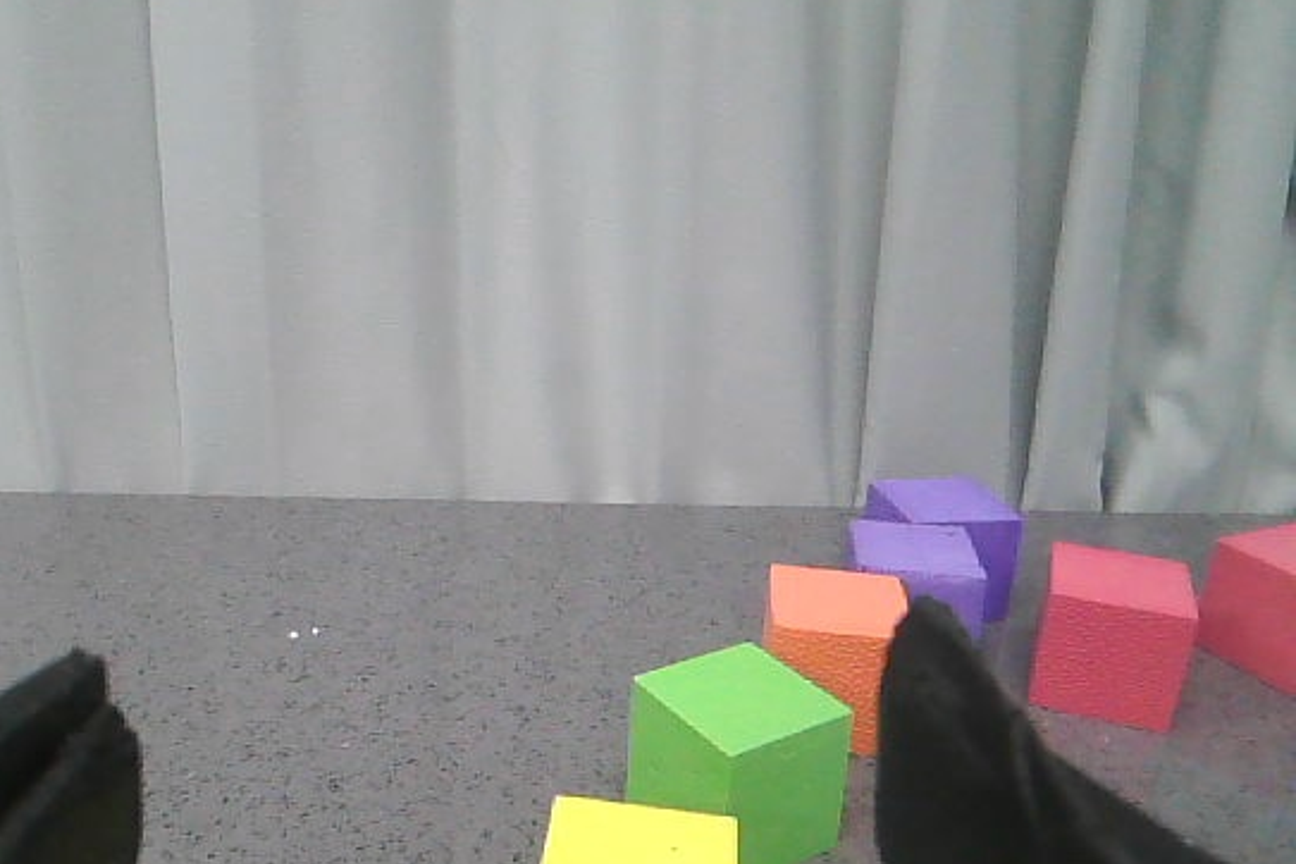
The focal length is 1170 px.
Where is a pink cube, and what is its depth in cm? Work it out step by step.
Location: (1118, 614)
Endpoints: (1101, 718), (1131, 553)
Apparent size = sqrt((1131 - 1101)^2 + (718 - 553)^2) = 168 px
True size: about 8.1 cm
Distance from the camera = focal length * true size / apparent size = 1170 * 8.1 / 168 = 56.4 cm
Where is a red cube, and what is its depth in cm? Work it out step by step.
Location: (1251, 583)
Endpoints: (1247, 533), (1247, 669)
Apparent size = 669 - 533 = 136 px
True size: about 6.8 cm
Distance from the camera = focal length * true size / apparent size = 1170 * 6.8 / 136 = 58.5 cm
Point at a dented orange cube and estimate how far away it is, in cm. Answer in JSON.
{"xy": [831, 619], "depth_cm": 50.8}
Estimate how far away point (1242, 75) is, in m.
0.67
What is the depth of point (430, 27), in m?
0.69
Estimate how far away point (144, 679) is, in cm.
56.7
